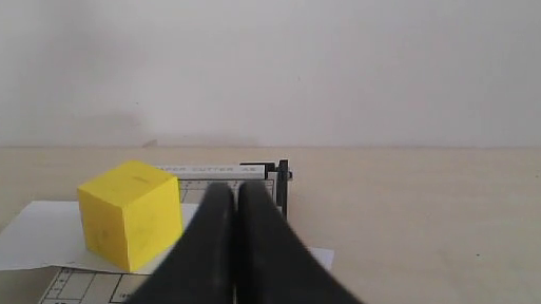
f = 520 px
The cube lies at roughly 40.6 centimeters from the camera.
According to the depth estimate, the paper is 47.7 centimeters from the camera.
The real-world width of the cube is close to 8.2 centimeters.
